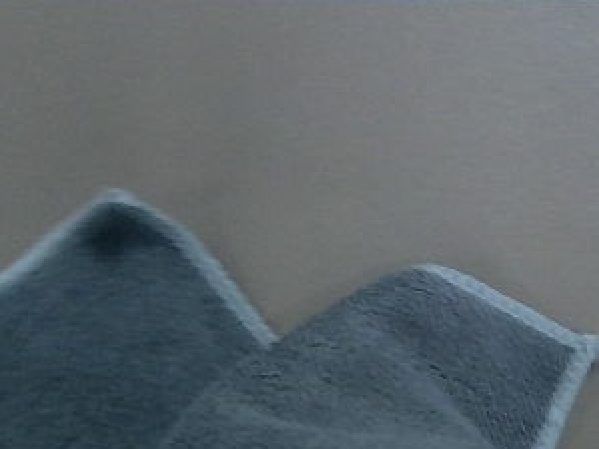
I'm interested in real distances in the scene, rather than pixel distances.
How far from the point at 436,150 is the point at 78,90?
107 millimetres

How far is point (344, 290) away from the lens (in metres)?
0.258

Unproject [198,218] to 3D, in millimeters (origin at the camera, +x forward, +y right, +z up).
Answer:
(270, -28, 2)

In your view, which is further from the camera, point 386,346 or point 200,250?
point 200,250

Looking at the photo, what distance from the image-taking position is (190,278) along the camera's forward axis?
0.866 ft

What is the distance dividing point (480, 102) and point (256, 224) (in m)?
0.075

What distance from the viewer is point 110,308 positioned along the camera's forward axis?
26.4cm

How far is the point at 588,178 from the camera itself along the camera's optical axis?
260mm

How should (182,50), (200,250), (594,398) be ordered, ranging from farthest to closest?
1. (182,50)
2. (200,250)
3. (594,398)

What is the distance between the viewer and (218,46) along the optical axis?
0.942ft

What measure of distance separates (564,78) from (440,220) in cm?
5.8

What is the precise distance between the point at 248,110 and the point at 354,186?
4.0cm

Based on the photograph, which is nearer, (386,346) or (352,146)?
(386,346)

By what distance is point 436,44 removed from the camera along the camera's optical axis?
28.0cm

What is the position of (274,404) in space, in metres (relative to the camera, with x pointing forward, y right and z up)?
(0.240, -0.006, -0.047)

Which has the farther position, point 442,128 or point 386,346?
point 442,128

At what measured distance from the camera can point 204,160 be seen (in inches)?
10.85

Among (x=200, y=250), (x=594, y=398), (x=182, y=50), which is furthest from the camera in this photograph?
(x=182, y=50)

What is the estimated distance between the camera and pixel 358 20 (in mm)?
285

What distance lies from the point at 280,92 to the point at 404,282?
0.070 meters

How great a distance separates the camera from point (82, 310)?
0.264m

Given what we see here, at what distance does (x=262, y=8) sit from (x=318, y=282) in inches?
3.49

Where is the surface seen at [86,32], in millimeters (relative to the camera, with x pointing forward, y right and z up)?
(294, -63, 57)
